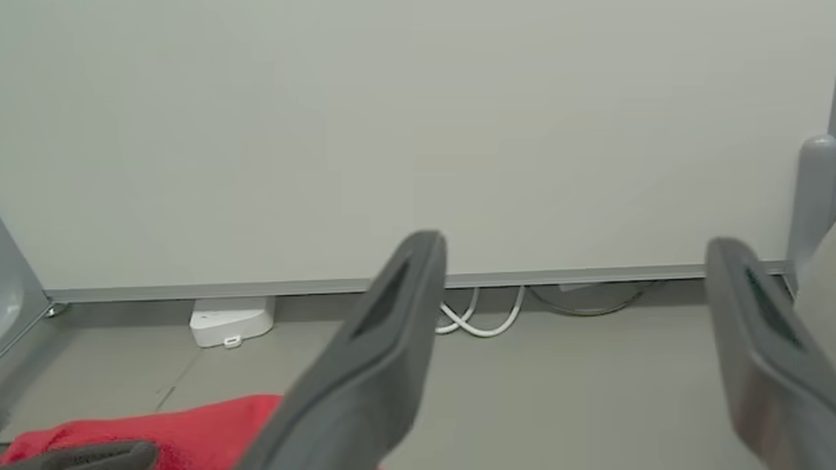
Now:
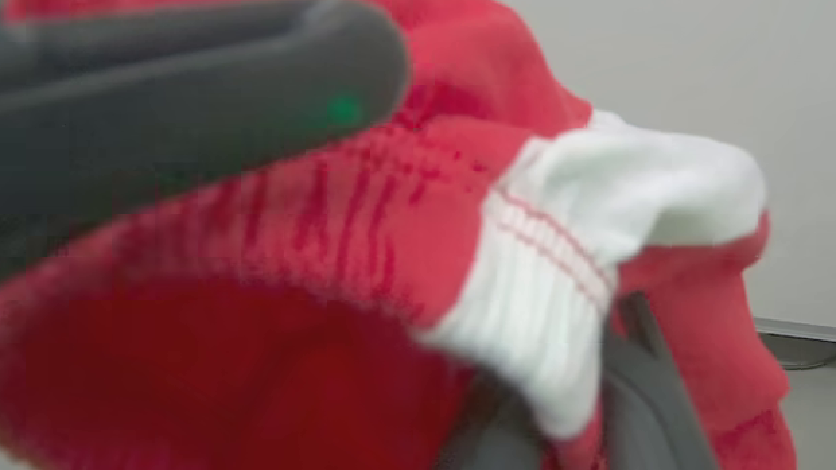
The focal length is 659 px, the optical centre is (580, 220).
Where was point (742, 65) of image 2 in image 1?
[495, 25]
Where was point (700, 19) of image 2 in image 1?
out of view
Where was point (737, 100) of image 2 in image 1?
[497, 59]
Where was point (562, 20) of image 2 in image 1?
out of view
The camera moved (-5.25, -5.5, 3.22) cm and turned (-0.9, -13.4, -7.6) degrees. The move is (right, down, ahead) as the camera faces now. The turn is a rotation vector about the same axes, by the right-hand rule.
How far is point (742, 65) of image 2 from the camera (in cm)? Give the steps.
Same point in image 1: (495, 25)
Lens distortion: small
Corrected for the turn = (495, 25) rotated by (0.9, 13.4, 7.6) degrees = (677, 14)
Disparity in x = 677 - 742 = -65 px
Pixels from centre = 677 - 580 = 97 px
Depth = (focal length · move right - pixels from centre · move ahead) / disparity = (659 · (-5.25) - 97 · 3.22) / (-65) = (-3459.75 - 312.34) / (-65) = -3772.09 / (-65) = 58.0 cm
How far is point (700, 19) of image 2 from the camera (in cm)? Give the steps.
Same point in image 1: out of view, so can't triangulate
Depth by eye ≈ 56.8 cm
